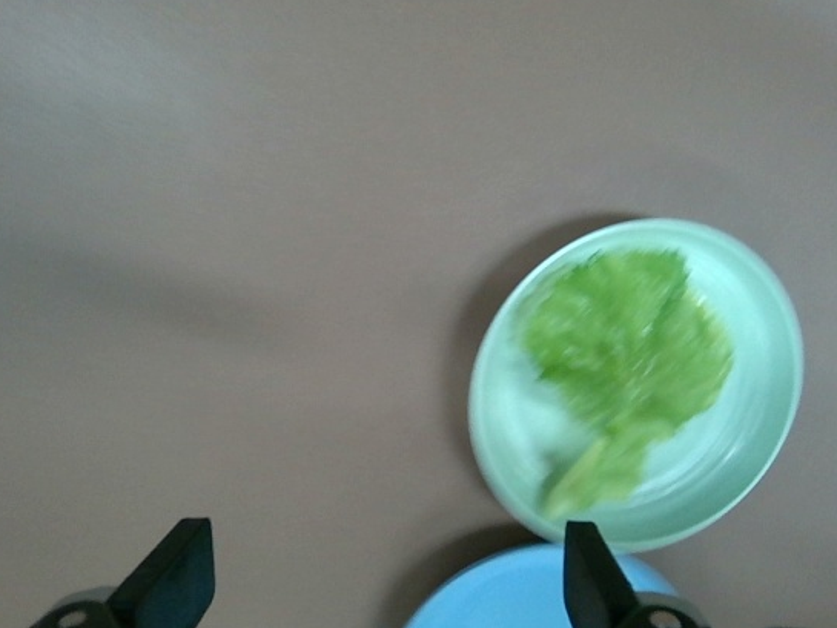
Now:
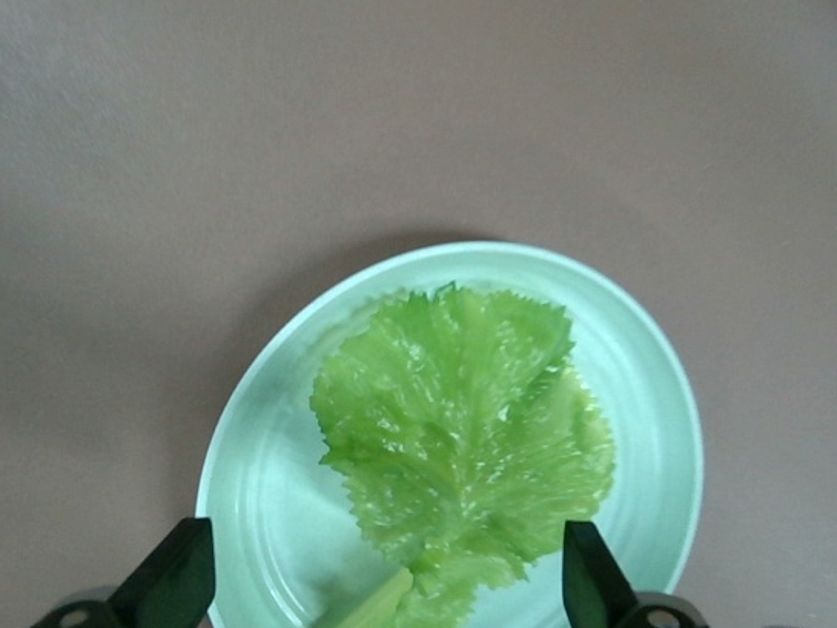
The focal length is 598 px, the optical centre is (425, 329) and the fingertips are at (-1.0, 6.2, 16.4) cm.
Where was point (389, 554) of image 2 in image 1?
[588, 429]
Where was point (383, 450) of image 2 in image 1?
[572, 367]
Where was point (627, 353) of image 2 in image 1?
[731, 274]
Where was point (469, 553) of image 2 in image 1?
[640, 421]
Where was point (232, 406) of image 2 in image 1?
[478, 360]
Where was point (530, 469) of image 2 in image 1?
[671, 363]
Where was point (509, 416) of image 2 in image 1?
[651, 331]
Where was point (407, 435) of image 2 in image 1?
[586, 354]
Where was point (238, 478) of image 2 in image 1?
[487, 401]
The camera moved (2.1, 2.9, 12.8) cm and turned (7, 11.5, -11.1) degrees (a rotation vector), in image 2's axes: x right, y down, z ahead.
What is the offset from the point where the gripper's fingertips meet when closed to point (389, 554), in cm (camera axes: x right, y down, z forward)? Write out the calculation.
Match in image 1: (588, 429)
Lens distortion: small
Without the rotation = (588, 429) rotated by (-7, -11.5, 11.1) degrees = (439, 520)
Disparity in x = 439 − 389 = 50 px
Pixels from centre = 439 − 425 = 14 px
Depth = (focal length × move right − pixels from centre × move ahead) ÷ disparity = (598 × 2.1 − 14 × 12.8) ÷ 50 = (1255.8 − 179.2) ÷ 50 = 1076.6 ÷ 50 = 21.5 cm
Right of the camera = (x − centre x) × depth ÷ focal length = (389 − 425) × 21.5 ÷ 598 = -1.3 cm
Down from the camera = (y − centre y) × depth ÷ focal length = (554 − 329) × 21.5 ÷ 598 = 8.1 cm
Offset = (right, down, depth) − fingertips = (-1.3, 8.1, 21.5) − (-1.0, 6.2, 16.4) = (-0.3, 1.9, 5.1) cm
If I closed now, would that point be between the fingertips? no
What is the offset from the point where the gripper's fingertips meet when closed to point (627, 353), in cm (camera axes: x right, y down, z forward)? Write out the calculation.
Match in image 1: (731, 274)
Lens distortion: small
Without the rotation = (731, 274) rotated by (-7, -11.5, 11.1) degrees = (590, 393)
Disparity in y = 393 − 353 = 40 px
Pixels from centre = 393 − 329 = 64 px
Depth = (focal length × move down − pixels from centre × move ahead) ÷ disparity = (598 × 2.9 − 64 × 12.8) ÷ 40 = (1734.2 − 819.2) ÷ 40 = 915 ÷ 40 = 22.9 cm
Right of the camera = (x − centre x) × depth ÷ focal length = (627 − 425) × 22.9 ÷ 598 = 7.7 cm
Down from the camera = (y − centre y) × depth ÷ focal length = (353 − 329) × 22.9 ÷ 598 = 0.9 cm
Offset = (right, down, depth) − fingertips = (7.7, 0.9, 22.9) − (-1.0, 6.2, 16.4) = (8.7, -5.3, 6.5) cm
If I closed now, would that point be between the fingertips? no
